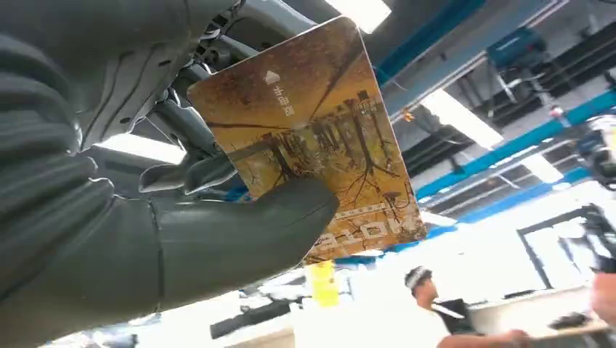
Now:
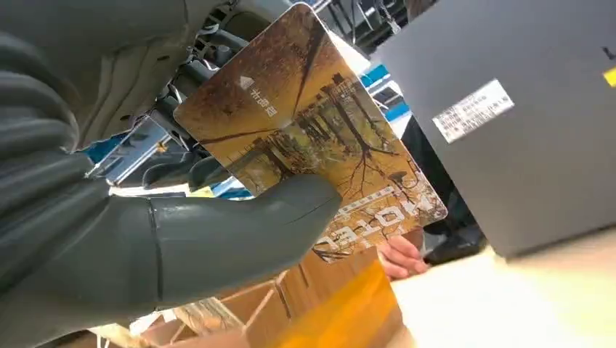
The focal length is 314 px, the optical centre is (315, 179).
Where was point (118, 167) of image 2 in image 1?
hidden
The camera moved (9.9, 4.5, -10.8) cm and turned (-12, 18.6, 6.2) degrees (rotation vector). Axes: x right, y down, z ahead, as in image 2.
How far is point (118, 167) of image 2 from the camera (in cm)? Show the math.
Same point in image 1: hidden, so can't triangulate
Depth by eye ≈ 388.5 cm
